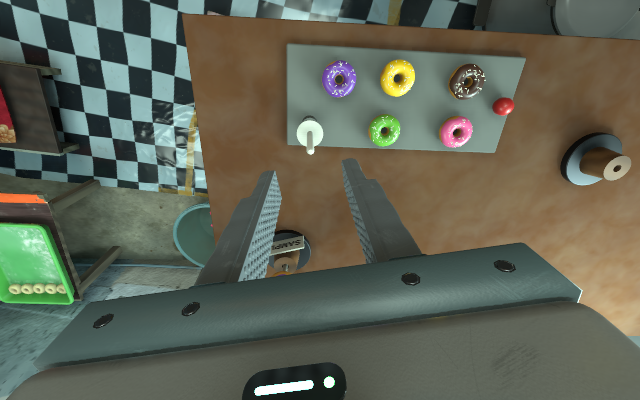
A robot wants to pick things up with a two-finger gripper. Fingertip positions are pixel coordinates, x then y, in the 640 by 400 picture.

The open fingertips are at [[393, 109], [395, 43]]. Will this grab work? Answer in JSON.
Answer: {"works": true}

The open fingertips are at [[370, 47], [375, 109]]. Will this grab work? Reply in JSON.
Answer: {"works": false, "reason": "slips"}

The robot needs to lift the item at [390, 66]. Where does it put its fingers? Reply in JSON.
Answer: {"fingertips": [[390, 102], [400, 51]]}

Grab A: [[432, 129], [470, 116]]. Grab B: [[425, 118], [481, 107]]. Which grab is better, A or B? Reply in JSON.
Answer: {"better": "A", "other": "slips"}

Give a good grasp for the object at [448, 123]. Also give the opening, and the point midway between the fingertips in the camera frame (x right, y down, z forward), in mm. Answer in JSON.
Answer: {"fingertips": [[440, 150], [464, 109]], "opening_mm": 68, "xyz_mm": [204, -108, 424]}

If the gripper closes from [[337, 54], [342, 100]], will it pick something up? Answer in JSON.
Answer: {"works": true}

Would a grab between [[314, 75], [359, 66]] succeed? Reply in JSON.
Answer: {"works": true}

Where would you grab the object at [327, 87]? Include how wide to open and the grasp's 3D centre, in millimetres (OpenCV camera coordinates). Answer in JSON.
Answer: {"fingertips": [[330, 102], [346, 52]], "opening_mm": 68, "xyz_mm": [25, -171, 386]}

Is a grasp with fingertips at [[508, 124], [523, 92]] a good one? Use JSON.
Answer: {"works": false, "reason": "misses"}

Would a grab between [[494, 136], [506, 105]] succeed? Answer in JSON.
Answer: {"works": false, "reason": "finger_hits_object"}

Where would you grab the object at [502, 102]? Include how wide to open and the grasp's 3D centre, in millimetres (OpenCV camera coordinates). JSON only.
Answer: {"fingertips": [[492, 120], [506, 89]], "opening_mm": 46, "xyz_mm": [267, -141, 410]}

